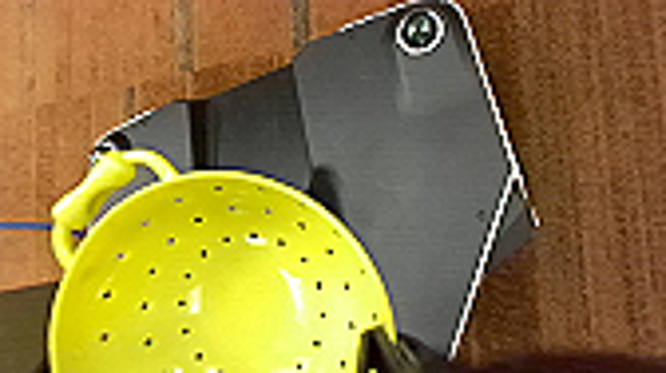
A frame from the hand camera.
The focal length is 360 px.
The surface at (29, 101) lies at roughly 109 centimeters from the camera.
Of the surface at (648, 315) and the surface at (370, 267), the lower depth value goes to the surface at (370, 267).
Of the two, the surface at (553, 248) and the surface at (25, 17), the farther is the surface at (25, 17).
